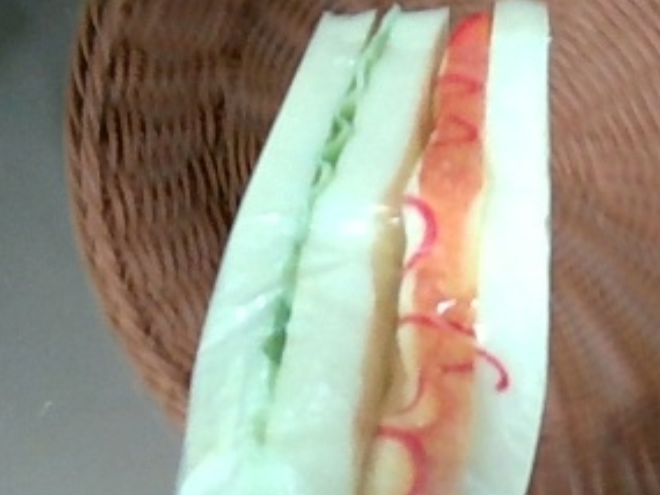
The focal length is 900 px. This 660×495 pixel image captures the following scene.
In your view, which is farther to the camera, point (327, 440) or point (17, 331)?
point (17, 331)

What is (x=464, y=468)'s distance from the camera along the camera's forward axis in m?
0.115

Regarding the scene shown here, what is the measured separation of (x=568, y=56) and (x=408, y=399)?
0.231 metres

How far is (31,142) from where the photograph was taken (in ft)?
1.308

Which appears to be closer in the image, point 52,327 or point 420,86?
point 420,86

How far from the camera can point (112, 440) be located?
1.384ft

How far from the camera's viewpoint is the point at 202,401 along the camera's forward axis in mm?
124

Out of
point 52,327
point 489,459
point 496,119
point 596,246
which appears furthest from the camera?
point 52,327

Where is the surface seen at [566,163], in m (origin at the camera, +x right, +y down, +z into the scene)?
(0.088, -0.032, 0.328)

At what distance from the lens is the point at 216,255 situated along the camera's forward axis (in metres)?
0.362

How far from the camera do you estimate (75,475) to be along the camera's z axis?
43.2 centimetres

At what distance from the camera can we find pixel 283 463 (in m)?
0.115

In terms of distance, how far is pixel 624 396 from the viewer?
0.337 metres

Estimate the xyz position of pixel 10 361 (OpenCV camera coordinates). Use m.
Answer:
(-0.140, 0.052, 0.427)

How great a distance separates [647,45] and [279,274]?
8.91 inches

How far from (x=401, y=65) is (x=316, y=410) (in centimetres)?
6.4
